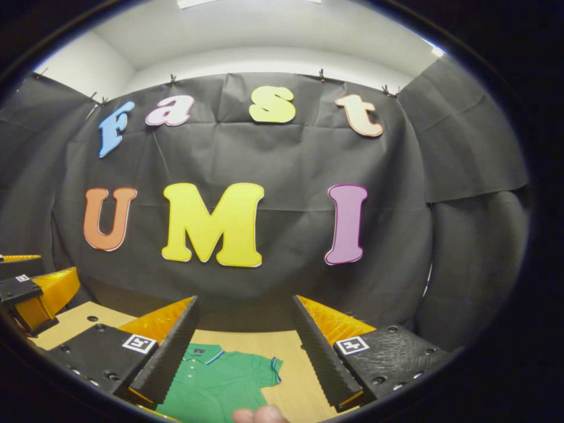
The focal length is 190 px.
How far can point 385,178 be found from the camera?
0.685 metres

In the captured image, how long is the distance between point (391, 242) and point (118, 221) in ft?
3.475

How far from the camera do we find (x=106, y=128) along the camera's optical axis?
55.5cm

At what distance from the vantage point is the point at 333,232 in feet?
2.019

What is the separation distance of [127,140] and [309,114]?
2.705 ft

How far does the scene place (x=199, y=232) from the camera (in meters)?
0.563

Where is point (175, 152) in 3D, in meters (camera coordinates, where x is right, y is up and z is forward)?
(-0.389, 0.260, 0.596)

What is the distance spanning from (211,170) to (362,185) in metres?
0.559

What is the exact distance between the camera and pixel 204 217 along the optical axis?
57.3 cm

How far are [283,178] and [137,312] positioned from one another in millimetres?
827

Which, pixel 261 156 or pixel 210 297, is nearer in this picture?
pixel 210 297

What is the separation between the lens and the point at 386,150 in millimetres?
701

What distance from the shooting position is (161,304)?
491 mm

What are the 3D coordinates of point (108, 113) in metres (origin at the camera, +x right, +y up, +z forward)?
(-0.938, 0.676, 0.568)

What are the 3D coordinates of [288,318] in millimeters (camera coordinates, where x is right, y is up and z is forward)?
(42, -446, 597)

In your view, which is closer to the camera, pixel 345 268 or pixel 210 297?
pixel 210 297

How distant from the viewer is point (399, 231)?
2.156 feet

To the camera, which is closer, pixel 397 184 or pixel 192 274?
pixel 192 274

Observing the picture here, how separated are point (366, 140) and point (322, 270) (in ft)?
2.049

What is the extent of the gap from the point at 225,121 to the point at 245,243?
1.816ft

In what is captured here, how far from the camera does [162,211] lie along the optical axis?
1.817 ft
